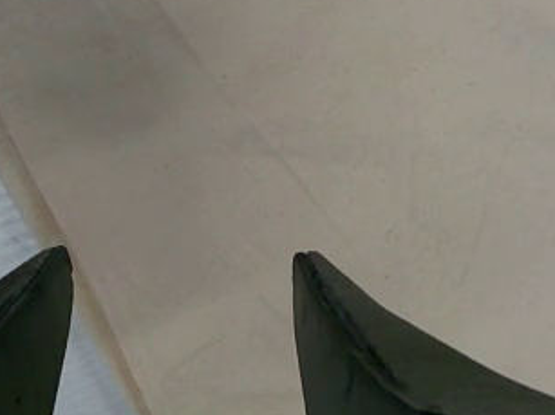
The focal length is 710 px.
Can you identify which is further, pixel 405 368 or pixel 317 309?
pixel 317 309

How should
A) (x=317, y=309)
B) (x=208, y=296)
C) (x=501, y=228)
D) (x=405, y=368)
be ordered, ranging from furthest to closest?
(x=501, y=228) > (x=208, y=296) > (x=317, y=309) > (x=405, y=368)

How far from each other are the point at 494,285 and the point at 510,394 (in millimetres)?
205

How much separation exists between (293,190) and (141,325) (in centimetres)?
6.7

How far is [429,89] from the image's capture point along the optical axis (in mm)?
228

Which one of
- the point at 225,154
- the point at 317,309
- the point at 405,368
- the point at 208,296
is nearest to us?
the point at 405,368

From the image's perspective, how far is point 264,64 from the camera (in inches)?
8.15

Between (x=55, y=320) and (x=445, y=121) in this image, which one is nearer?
(x=55, y=320)

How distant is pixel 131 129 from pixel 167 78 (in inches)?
0.71

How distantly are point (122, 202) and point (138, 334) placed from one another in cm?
5.0

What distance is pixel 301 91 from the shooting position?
0.21m

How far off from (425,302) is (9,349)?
0.19 meters

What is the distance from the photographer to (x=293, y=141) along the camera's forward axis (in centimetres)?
22.1

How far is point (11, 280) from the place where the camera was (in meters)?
0.12

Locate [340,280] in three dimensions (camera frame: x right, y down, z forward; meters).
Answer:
(0.011, 0.013, 0.125)

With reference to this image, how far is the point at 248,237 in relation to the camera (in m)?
0.23

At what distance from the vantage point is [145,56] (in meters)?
0.20

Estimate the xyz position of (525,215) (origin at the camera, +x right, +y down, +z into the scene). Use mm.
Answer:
(88, 3, 265)

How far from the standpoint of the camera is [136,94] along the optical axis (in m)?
0.20

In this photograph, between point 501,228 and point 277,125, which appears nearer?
point 277,125

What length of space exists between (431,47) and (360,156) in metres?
0.04

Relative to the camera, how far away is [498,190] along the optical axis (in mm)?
255

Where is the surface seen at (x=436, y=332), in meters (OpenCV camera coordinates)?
(0.060, 0.047, 0.278)
